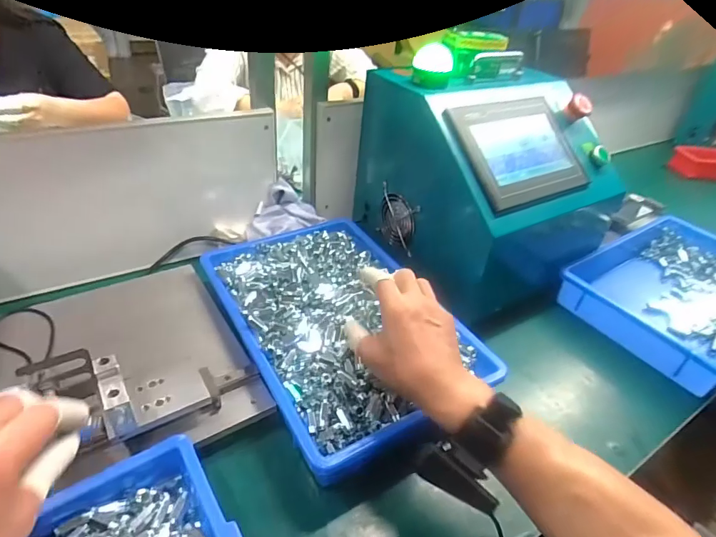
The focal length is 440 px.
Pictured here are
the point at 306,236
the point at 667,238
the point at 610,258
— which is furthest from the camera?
the point at 667,238

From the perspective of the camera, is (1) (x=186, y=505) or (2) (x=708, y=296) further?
(2) (x=708, y=296)

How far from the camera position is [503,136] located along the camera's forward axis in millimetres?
626

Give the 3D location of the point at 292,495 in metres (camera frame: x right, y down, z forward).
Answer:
(-0.064, 0.219, 0.429)

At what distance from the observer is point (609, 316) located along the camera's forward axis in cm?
62.6

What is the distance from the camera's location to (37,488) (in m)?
0.277

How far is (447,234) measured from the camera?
65.1cm

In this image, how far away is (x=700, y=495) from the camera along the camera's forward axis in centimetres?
87.7

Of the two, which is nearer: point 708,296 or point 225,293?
point 225,293

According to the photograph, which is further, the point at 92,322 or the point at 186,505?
the point at 92,322

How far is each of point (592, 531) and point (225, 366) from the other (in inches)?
15.04

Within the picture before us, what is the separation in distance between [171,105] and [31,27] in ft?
1.230

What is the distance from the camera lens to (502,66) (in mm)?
658

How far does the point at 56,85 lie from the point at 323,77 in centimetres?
81.1

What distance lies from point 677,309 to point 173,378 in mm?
745

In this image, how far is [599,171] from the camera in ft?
2.145

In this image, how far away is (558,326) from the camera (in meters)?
0.674

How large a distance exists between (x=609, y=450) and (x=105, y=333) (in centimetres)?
59.0

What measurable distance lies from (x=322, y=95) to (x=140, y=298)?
1.297 ft

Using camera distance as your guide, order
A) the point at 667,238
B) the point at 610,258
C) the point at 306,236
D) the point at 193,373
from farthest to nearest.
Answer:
1. the point at 667,238
2. the point at 610,258
3. the point at 306,236
4. the point at 193,373

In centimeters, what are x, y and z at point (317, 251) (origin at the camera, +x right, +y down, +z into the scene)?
(-5.6, -2.3, 60.6)

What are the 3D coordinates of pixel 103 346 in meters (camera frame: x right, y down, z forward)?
(-0.278, 0.085, 0.483)

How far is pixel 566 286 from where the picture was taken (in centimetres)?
66.9
